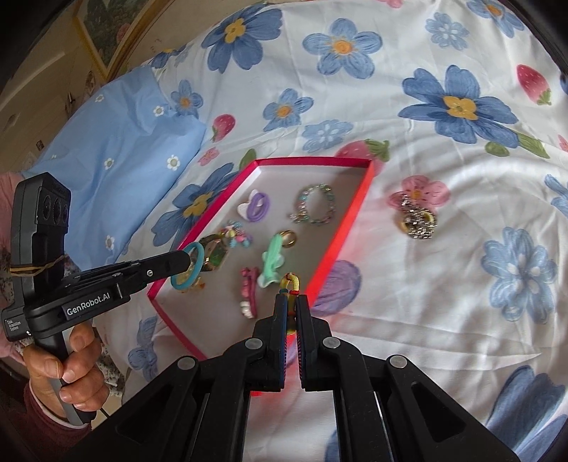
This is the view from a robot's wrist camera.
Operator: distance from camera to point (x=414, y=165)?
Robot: 26.0cm.
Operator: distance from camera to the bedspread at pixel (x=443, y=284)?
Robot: 15.5cm.
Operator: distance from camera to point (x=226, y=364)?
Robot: 6.7cm.
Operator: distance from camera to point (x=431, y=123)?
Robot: 29.6cm.
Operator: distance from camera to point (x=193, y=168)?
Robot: 58.1cm.
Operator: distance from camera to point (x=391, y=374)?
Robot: 6.1cm.
